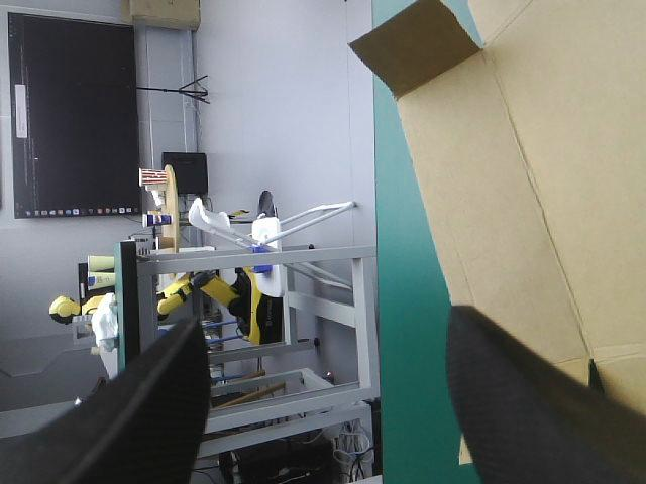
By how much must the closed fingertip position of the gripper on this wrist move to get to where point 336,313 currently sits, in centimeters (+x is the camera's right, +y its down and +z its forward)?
(6.9, 36.4, 192.9)

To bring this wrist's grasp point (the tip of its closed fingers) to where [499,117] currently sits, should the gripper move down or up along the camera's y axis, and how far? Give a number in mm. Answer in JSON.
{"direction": "up", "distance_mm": 120}

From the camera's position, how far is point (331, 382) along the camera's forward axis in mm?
2330

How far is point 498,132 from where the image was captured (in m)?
0.445

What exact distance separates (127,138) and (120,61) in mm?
969

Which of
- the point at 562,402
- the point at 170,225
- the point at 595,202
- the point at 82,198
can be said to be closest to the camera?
the point at 562,402

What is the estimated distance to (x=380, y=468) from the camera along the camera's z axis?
2049 millimetres

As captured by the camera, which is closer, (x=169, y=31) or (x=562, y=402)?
(x=562, y=402)

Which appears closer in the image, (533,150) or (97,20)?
(533,150)

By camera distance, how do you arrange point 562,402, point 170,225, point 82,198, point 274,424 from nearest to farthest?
1. point 562,402
2. point 274,424
3. point 170,225
4. point 82,198

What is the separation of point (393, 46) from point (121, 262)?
1.769 m

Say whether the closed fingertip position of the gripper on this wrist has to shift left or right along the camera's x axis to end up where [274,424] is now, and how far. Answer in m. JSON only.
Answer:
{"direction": "left", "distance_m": 0.175}

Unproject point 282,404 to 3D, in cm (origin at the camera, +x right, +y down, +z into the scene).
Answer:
(-12.6, 63.7, 169.8)

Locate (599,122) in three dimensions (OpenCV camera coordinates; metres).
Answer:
(0.198, -0.067, 0.358)

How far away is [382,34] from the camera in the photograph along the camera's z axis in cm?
41.5

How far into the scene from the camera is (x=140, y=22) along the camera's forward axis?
20.636 ft

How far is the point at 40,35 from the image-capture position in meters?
5.860

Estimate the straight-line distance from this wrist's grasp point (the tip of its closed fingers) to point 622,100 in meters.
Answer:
0.320

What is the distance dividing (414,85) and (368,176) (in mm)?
2081

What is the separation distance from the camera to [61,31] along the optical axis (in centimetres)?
594.8

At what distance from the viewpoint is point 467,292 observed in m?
0.484

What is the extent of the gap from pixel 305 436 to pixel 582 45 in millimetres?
2136

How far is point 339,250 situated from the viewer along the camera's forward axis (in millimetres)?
1878

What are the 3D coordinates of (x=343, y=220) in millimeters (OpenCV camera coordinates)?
(139, 18, 2834)

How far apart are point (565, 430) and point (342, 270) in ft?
7.430

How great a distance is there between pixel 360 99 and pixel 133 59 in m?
4.548

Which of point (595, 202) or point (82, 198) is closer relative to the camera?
point (595, 202)
